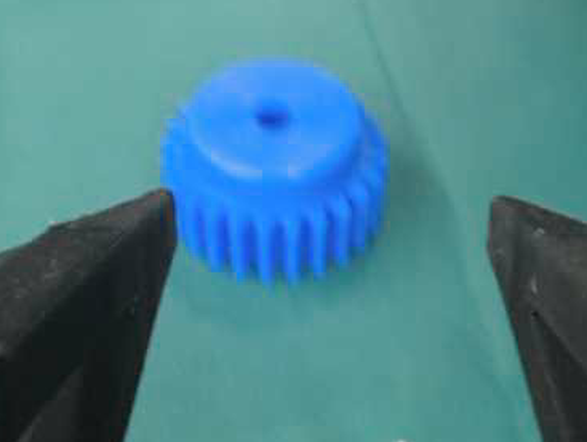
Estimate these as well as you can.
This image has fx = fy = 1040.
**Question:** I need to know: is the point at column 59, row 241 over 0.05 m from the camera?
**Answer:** Yep

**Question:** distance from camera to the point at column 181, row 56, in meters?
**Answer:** 0.44 m, roughly.

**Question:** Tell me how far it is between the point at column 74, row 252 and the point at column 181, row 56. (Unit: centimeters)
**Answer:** Looks like 33 cm.

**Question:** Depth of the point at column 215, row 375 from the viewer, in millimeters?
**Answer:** I'd say 336 mm.

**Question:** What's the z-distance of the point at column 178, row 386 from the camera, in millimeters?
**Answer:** Somewhere near 334 mm.

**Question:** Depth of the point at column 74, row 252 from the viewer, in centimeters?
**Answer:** About 12 cm from the camera.

